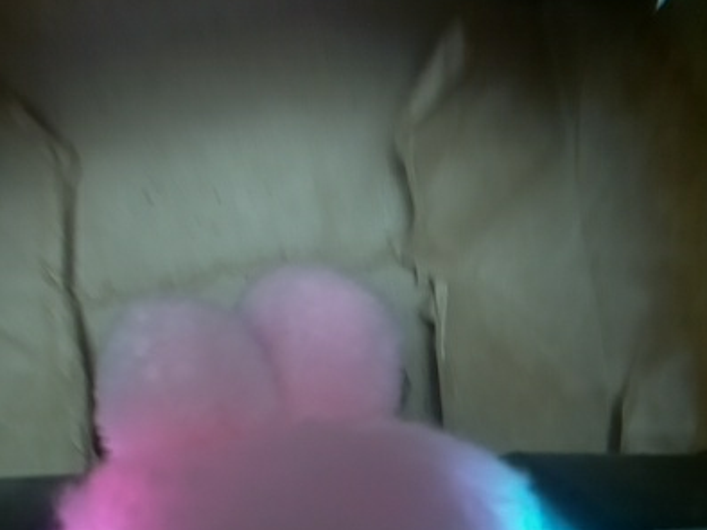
The actual distance between the spot at pixel (210, 234) and the spot at pixel (340, 200) is close to 0.04 m.
Going straight from the spot at pixel (472, 309) to the spot at pixel (128, 256) covers 0.10 m.
From the viewpoint of this photo, the spot at pixel (128, 256) is 0.17 m away.
The vector from the spot at pixel (480, 340) to the spot at pixel (410, 212) has a length of 0.04 m.
The spot at pixel (210, 234) lies at roughly 0.18 m from the camera.
